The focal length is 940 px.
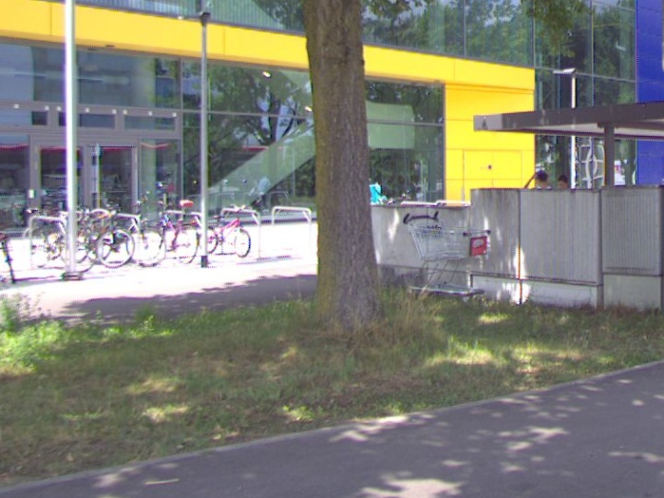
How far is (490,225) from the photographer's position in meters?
11.8

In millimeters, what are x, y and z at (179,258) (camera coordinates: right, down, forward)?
(-2597, 138, 17277)

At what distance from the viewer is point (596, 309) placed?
1044 cm

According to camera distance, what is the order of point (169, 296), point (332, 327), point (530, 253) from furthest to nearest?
1. point (169, 296)
2. point (530, 253)
3. point (332, 327)

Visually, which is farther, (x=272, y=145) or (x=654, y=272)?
(x=272, y=145)

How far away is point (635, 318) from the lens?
31.5ft

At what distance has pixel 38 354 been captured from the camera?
8458 mm

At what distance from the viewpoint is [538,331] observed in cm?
905

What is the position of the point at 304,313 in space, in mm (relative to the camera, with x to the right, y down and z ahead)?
(-205, 498, 7945)

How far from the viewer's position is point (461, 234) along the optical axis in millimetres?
12124

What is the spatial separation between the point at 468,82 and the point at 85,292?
859 inches

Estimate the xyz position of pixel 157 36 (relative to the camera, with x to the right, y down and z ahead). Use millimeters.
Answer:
(-4201, -5016, 23857)

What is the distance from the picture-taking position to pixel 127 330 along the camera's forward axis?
9930 millimetres

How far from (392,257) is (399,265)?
19 centimetres

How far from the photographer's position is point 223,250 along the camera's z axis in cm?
1917

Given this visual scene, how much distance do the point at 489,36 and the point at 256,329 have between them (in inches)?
1653

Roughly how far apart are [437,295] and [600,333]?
3831 mm

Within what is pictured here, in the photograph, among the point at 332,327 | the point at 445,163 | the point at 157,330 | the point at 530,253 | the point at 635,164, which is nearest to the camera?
the point at 332,327

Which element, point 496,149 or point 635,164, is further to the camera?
point 635,164

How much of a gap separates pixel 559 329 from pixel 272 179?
3983cm

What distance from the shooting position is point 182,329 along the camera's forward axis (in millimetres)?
9734

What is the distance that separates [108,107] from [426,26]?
89.4 feet

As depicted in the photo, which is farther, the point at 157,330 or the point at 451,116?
the point at 451,116
